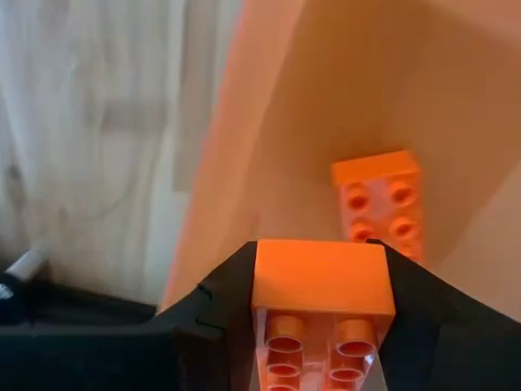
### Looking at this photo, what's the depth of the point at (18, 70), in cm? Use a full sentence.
The distance between the lens and the point at (18, 70) is 16.0 centimeters.

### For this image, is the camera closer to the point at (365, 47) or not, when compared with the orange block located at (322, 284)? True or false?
false

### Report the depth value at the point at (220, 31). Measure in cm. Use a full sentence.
From the lens, the point at (220, 31) is about 14.0 centimeters away.

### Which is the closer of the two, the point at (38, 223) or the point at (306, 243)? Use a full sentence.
In the depth comparison of the point at (38, 223) and the point at (306, 243), the closer one is the point at (306, 243).

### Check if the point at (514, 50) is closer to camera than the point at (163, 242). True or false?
true

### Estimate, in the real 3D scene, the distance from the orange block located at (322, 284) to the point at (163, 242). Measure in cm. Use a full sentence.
A string stretched from the orange block located at (322, 284) to the point at (163, 242) would measure 13.8 centimeters.

